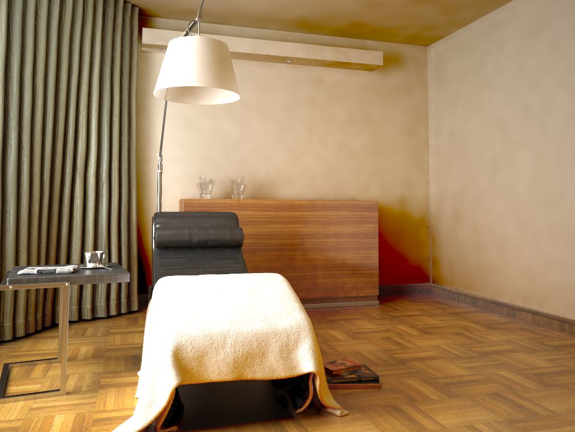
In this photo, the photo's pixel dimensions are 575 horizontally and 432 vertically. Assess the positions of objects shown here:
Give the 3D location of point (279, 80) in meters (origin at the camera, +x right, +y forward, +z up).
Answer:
(-0.08, 4.67, 1.26)

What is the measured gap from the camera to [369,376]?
250 cm

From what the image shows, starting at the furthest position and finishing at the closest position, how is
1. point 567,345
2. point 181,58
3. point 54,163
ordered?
point 54,163
point 567,345
point 181,58

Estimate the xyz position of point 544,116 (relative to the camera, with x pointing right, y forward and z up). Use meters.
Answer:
(1.86, 3.68, 0.72)

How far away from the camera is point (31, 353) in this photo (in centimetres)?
299

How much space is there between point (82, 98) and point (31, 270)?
5.64ft

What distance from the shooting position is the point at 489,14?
166 inches

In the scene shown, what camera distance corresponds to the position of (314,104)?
4.77 metres

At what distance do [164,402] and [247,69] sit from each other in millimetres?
3341

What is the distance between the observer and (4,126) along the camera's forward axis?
10.4ft

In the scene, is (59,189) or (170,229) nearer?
(170,229)

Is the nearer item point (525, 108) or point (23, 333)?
point (23, 333)

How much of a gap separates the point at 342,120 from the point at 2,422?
3662mm

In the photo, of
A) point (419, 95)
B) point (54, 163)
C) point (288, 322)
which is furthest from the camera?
point (419, 95)

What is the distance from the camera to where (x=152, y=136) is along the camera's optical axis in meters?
4.36

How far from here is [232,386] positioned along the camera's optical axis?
2.47 meters

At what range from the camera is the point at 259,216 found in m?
4.19

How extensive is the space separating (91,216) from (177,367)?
2.19 m

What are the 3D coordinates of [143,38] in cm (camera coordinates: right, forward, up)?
(-118, 409, 145)

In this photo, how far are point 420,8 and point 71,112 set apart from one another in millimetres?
2849

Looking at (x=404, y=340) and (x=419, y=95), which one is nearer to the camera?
(x=404, y=340)

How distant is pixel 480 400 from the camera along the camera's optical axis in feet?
7.62

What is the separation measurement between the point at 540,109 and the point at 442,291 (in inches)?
77.9
